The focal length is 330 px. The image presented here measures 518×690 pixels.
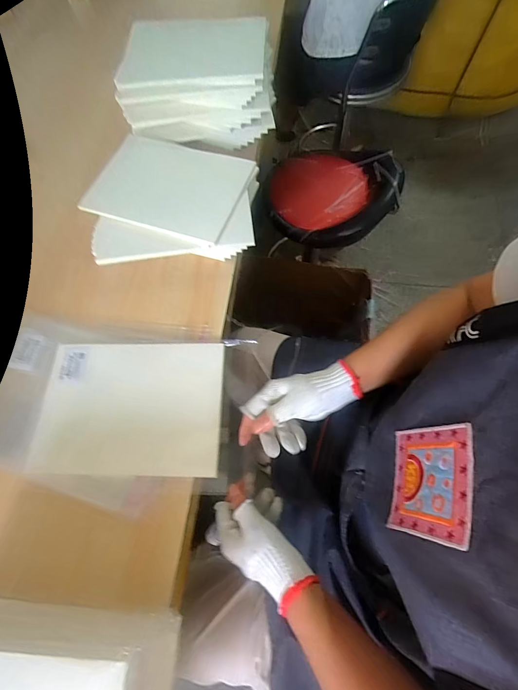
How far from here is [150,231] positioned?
53.3 cm

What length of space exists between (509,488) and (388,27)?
1150 mm

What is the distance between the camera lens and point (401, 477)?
27.8 centimetres

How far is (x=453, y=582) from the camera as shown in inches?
7.90

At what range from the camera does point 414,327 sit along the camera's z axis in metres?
0.383

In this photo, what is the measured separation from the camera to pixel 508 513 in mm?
188

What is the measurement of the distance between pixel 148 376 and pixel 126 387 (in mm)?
33

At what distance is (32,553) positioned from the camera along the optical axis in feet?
1.302

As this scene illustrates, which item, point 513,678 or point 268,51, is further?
point 268,51

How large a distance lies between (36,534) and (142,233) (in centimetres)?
44.6

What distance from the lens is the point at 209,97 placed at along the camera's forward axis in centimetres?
55.3

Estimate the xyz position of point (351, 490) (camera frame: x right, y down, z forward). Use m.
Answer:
(0.108, 0.169, 0.380)

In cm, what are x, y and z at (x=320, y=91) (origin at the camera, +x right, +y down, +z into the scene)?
(19.3, -80.3, 103.6)

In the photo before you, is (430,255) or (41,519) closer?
(41,519)

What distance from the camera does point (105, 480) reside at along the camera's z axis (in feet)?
1.405

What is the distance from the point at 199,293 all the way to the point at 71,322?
208 mm

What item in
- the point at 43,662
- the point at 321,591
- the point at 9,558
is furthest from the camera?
the point at 9,558

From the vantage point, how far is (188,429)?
0.462m

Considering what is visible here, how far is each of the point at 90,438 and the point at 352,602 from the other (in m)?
0.394

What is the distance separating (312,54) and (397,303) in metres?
0.935

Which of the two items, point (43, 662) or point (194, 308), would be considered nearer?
point (43, 662)

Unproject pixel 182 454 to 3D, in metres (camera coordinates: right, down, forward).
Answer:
(-0.104, 0.149, 0.445)

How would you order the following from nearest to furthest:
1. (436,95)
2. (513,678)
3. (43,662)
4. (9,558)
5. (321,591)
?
(513,678)
(43,662)
(321,591)
(9,558)
(436,95)
